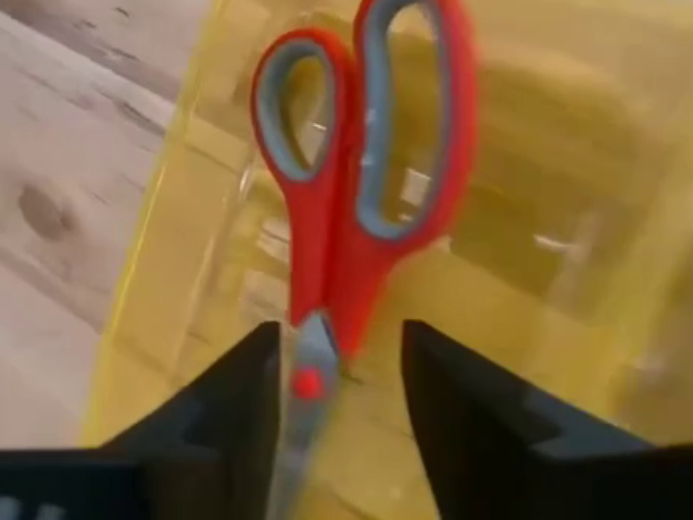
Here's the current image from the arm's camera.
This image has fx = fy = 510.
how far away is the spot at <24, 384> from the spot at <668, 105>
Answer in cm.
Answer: The 3D distance between the spot at <668, 105> and the spot at <24, 384> comes to 25.3 cm.
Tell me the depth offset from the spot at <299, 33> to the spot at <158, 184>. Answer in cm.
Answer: The distance from the camera to the spot at <158, 184> minus the distance to the spot at <299, 33> comes out to 3.9 cm.
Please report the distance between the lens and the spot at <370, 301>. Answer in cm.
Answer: The range from the camera to the spot at <370, 301> is 14.6 cm.
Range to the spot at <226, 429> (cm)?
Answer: The image puts the spot at <226, 429> at a depth of 6.1 cm.
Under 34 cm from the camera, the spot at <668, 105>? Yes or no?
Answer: yes
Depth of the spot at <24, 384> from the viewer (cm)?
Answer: By my estimate, the spot at <24, 384> is 20.9 cm from the camera.
